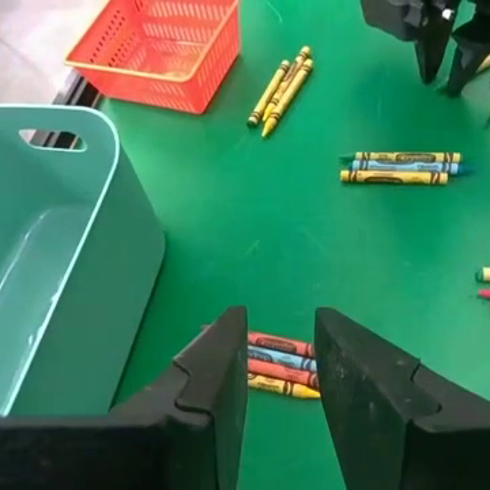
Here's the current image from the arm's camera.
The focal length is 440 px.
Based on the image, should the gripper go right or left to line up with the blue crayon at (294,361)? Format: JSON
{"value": "right"}
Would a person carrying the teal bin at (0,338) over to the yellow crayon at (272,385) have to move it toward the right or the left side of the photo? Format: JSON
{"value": "right"}
